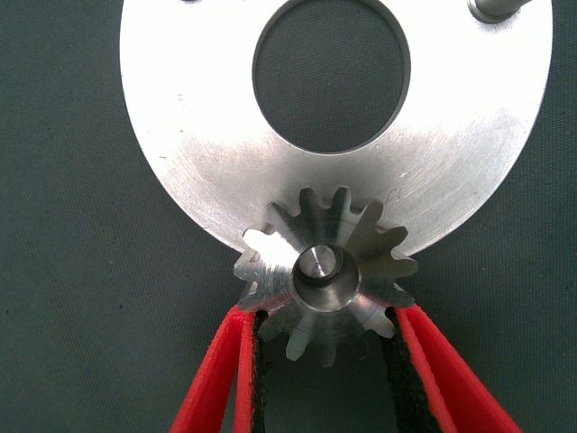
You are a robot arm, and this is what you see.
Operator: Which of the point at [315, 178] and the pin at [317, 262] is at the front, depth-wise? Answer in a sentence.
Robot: For the point at [315, 178] versus the pin at [317, 262], closer to the camera is the pin at [317, 262].
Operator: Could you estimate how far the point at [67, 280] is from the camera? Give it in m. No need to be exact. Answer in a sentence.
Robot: The camera sees the point at [67, 280] at a depth of 0.14 meters.
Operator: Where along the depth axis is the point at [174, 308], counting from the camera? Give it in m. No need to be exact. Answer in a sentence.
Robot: In this image, the depth of the point at [174, 308] is roughly 0.14 meters.
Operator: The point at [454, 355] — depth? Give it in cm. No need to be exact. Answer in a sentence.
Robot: The z-distance from the camera to the point at [454, 355] is 7 centimeters.
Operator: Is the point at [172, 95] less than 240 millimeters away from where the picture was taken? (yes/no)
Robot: yes
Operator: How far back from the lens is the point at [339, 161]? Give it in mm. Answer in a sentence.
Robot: In this image, the depth of the point at [339, 161] is roughly 118 millimeters.
